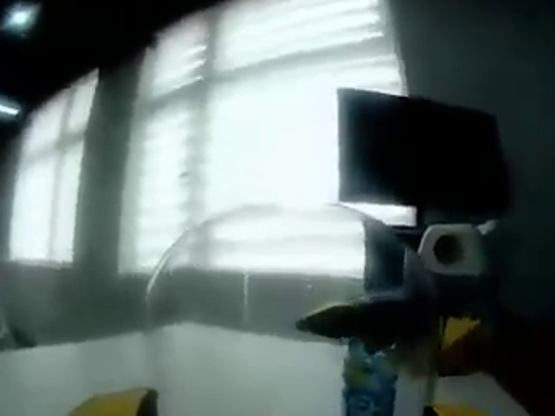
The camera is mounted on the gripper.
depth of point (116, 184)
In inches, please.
84.2 inches.

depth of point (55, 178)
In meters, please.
2.596 meters.

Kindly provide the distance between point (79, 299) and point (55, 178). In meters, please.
1.178 meters.

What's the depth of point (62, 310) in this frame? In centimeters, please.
225.0 centimeters.

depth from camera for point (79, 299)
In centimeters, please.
214.8 centimeters.

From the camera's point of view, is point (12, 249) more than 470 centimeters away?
Nope.

